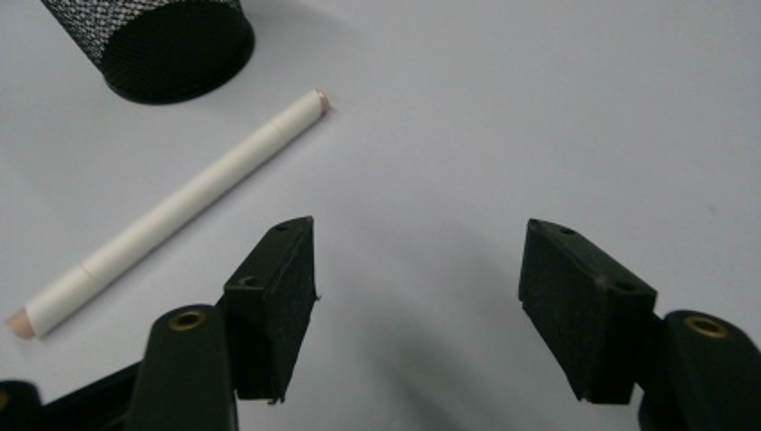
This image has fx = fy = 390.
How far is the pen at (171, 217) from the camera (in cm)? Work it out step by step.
Actual size ≈ 1.3 cm
Opposite edges: (161, 203), (180, 229)
Size in pixels = sqrt((180 - 161)^2 + (229 - 203)^2) = 32 px
Distance from the camera = focal length * actual size / size in pixels = 390 * 1.3 / 32 = 15.8 cm
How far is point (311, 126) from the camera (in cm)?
18.7
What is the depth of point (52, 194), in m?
0.173
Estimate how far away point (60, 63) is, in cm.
21.9
